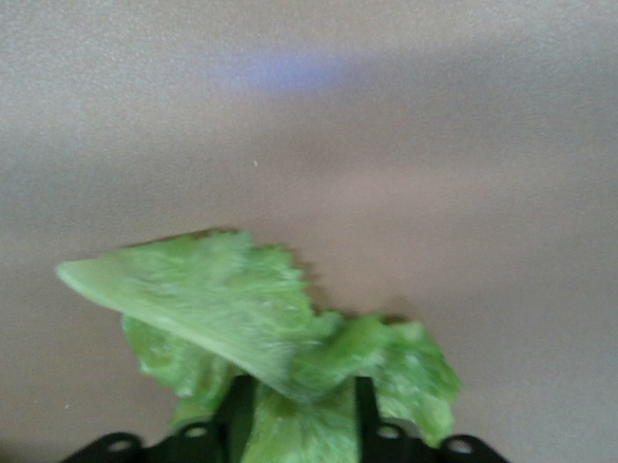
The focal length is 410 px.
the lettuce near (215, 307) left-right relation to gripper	left
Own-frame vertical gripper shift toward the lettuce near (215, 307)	up
